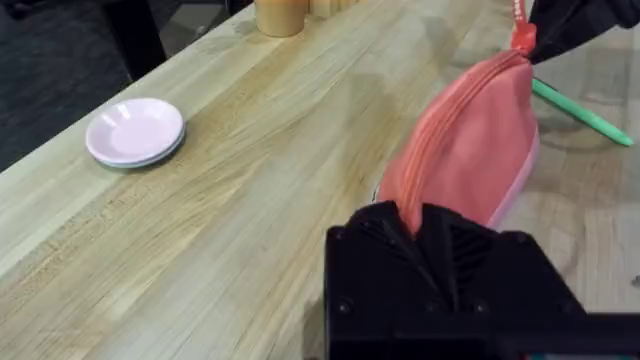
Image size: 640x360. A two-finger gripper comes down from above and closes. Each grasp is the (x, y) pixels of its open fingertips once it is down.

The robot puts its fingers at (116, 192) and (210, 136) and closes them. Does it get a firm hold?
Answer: No

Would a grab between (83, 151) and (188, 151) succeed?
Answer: Yes

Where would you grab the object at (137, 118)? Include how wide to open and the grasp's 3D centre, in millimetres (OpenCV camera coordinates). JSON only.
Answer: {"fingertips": [[88, 161], [189, 122]], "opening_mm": 90, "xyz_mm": [-157, -38, 326]}

